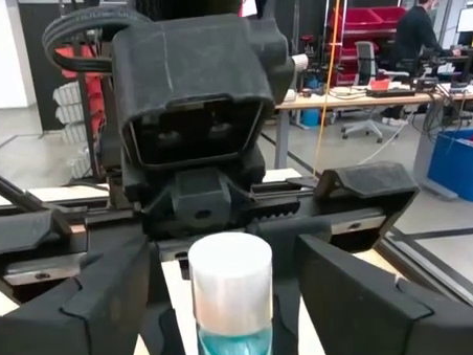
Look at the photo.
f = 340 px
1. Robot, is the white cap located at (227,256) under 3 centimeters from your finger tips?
Yes
